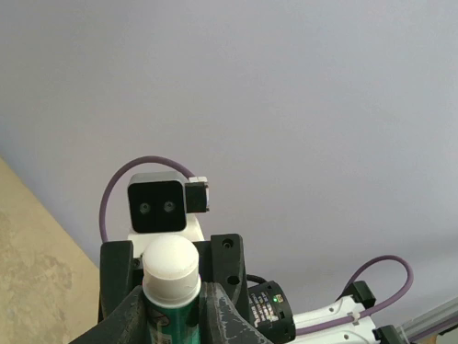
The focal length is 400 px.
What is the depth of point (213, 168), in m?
0.752
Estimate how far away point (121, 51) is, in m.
0.706
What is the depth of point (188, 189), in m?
0.294
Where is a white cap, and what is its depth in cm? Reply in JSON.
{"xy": [171, 278], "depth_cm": 11.6}
